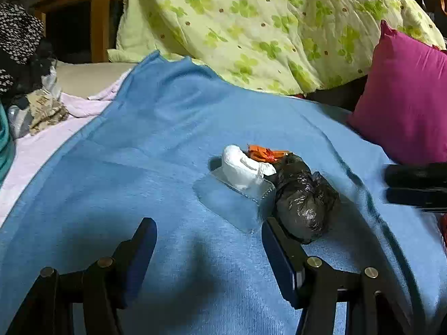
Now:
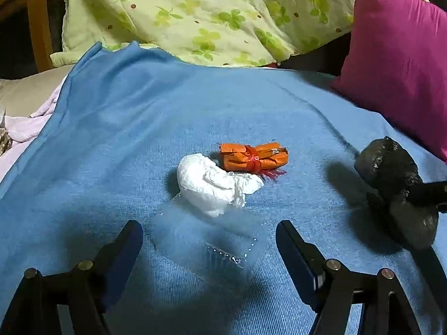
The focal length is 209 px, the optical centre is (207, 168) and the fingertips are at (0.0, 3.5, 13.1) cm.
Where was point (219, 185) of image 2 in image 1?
[249, 166]
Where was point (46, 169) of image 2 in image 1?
[109, 140]
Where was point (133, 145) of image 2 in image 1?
[185, 136]
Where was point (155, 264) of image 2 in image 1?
[198, 209]
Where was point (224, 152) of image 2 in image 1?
[251, 150]
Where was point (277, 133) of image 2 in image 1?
[290, 147]
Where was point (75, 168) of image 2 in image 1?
[139, 143]
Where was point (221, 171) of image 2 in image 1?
[250, 159]
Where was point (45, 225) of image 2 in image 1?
[115, 173]
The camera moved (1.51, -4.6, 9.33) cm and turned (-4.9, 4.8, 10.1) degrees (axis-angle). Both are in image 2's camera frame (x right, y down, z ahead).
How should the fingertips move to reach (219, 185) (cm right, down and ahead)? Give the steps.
Same point in image 1: (249, 166)
Lens distortion: small
Without the rotation = (249, 166) rotated by (4.9, -4.8, -10.1) degrees = (229, 143)
Parallax in y = 143 - 185 = -42 px
Pixels from centre = 143 - 168 = -25 px
Depth = (focal length * move down - pixels from centre * move ahead) / parallax = (209 * (-4.6) - (-25) * 9.33) / (-42) = (-961.4 - (-233.25)) / (-42) = -728.15 / (-42) = 17.3 cm
Right of the camera = (x - centre x) * depth / focal length = (219 - 207) * 17.3 / 209 = 1.0 cm
Down from the camera = (y - centre y) * depth / focal length = (185 - 168) * 17.3 / 209 = 1.4 cm
From the fingertips = (right, down, depth) - fingertips = (1.0, 1.4, 17.3) - (0.0, 3.5, 13.1) = (1.0, -2.1, 4.2) cm
If I closed now, would that point be between the fingertips? no
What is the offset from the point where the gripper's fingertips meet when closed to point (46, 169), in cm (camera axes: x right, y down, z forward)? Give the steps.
Same point in image 1: (109, 140)
Lens distortion: too large to triangulate
Estimated depth: about 21.8 cm
Right of the camera: about -21.7 cm
Down from the camera: about 0.2 cm
From the fingertips = (right, down, depth) - fingertips = (-21.7, 0.2, 21.8) - (0.0, 3.5, 13.1) = (-21.7, -3.3, 8.7) cm
If I closed now, would that point be between the fingertips? no
